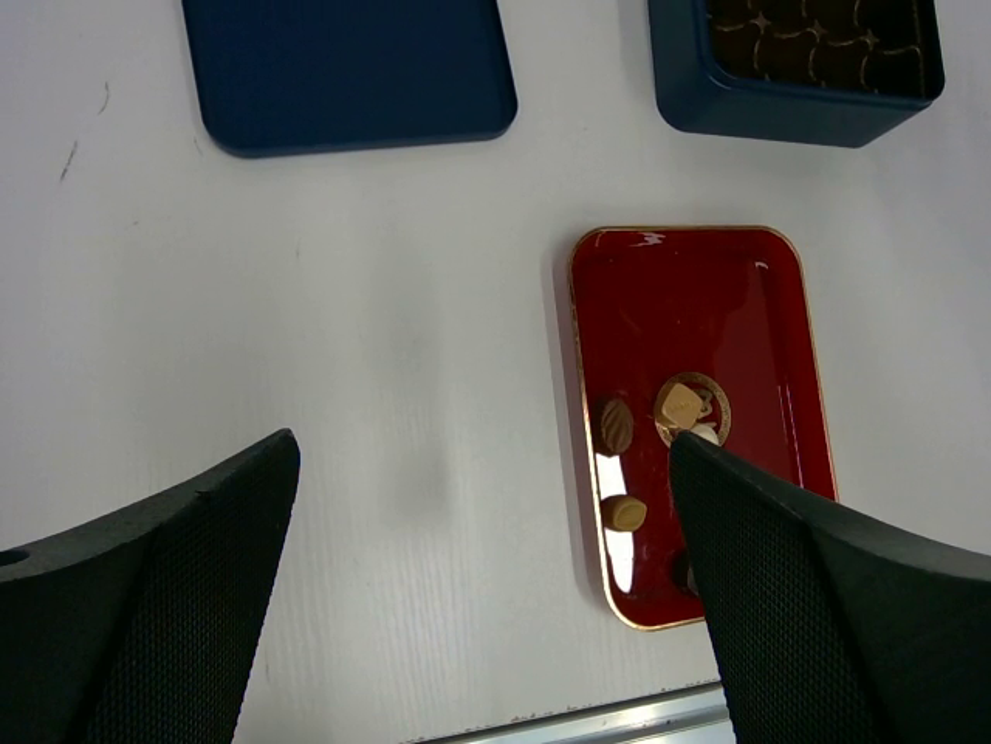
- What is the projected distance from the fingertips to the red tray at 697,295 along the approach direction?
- ~214 millimeters
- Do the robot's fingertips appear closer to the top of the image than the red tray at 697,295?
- no
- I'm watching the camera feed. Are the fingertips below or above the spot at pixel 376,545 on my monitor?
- above
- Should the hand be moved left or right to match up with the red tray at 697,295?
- right
